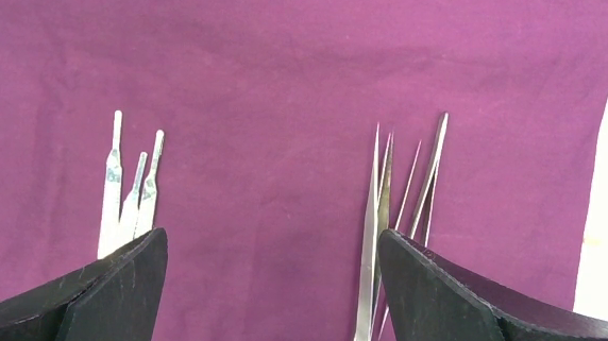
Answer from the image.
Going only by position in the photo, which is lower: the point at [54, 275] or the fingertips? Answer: the point at [54, 275]
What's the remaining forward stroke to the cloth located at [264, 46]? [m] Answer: 0.132 m
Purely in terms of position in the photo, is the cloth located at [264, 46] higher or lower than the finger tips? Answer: higher
